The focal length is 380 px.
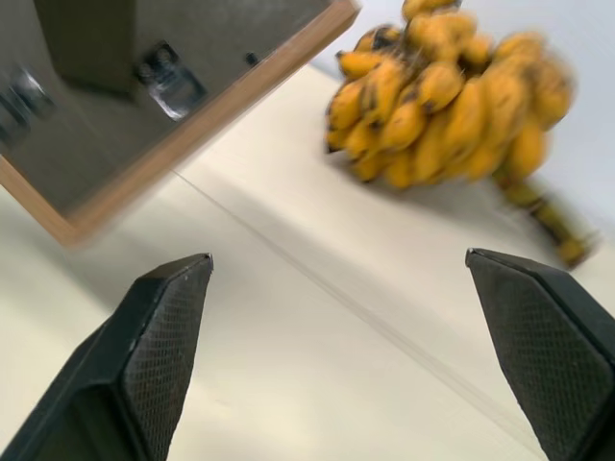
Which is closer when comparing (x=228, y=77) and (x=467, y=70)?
(x=228, y=77)

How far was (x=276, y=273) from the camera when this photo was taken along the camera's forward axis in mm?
325

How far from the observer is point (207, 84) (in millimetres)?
175

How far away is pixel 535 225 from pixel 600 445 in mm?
450

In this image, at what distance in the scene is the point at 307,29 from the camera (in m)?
0.179

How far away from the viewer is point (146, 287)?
7.3cm

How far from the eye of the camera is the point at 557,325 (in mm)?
66

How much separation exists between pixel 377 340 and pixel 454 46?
0.346 metres

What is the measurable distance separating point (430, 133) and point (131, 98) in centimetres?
30.5

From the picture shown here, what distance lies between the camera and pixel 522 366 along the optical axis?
0.078m

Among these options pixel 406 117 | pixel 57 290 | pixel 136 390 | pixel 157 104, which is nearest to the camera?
pixel 136 390

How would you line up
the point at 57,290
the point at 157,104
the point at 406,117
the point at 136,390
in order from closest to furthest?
the point at 136,390 → the point at 157,104 → the point at 57,290 → the point at 406,117

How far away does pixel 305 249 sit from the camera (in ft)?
1.167

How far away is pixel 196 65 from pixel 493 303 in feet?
0.510

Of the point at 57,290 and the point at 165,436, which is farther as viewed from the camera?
the point at 57,290

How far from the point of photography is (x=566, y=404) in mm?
65

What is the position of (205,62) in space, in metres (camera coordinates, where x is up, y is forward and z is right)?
(0.077, 0.173, -0.045)

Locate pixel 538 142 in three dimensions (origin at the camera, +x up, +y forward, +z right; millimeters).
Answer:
(90, 383, 240)

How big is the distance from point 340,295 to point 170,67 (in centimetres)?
22.6

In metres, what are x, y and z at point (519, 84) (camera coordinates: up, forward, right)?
(0.145, 0.368, 0.212)

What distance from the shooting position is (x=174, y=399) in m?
0.076

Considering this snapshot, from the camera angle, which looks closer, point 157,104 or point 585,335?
point 585,335

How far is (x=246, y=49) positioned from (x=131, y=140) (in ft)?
0.224
